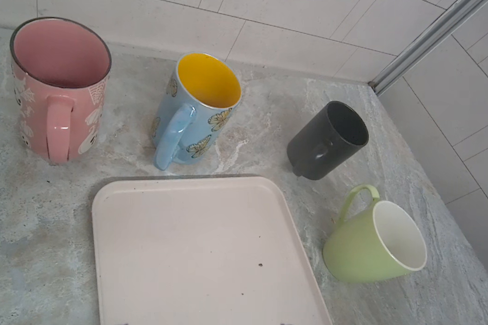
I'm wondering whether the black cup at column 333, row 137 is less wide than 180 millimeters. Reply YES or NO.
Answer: YES.
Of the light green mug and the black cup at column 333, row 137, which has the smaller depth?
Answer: light green mug
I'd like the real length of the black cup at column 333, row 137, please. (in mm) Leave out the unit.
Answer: 128
